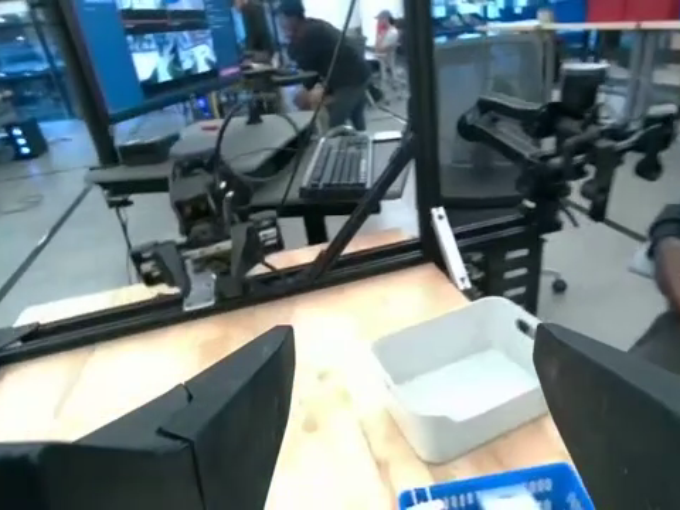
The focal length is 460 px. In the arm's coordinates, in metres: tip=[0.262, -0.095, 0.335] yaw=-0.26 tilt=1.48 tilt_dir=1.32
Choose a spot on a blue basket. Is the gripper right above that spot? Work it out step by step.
Blue basket: at (551, 480)
Spot straight below the gripper: below the picture
Error right in the picture ≈ 0.121 m
Error up in the picture ≈ 0.186 m
Picture right, in the arm's axes = (cos(yaw), sin(yaw)) = (cos(-0.26), sin(-0.26)) = (0.966, -0.257)
Picture up, in the arm's axes = (-sin(yaw), cos(yaw)) = (0.257, 0.966)
Move = error right × picture right + error up × picture up = 0.121 × (0.966, -0.257) + 0.186 × (0.257, 0.966) = (0.165, 0.149) m
Goal = tip + move = (0.262, -0.095) + (0.165, 0.149) = (0.427, 0.054) m
Length of the move = √(0.165² + 0.149²) = 0.222 m
Lined up (within 0.02 m)? 0.222 ≥ 0.02, so no
